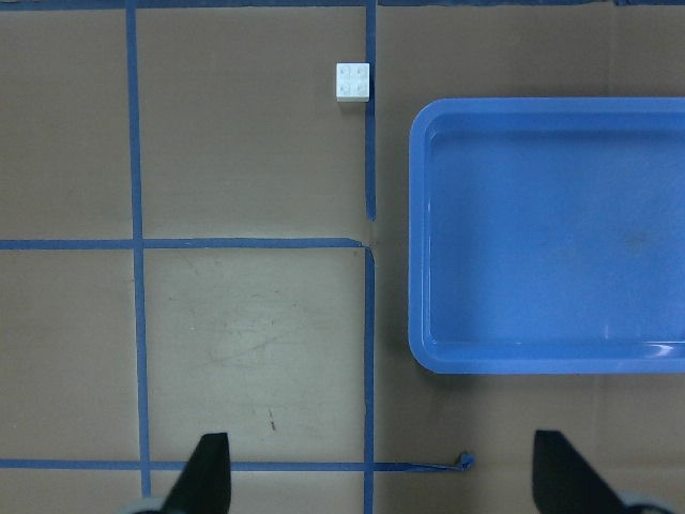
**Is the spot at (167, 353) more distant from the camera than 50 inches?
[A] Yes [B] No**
B

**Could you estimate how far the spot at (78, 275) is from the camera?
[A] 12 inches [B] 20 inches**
B

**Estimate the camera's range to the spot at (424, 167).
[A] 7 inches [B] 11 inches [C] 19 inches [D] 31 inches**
C

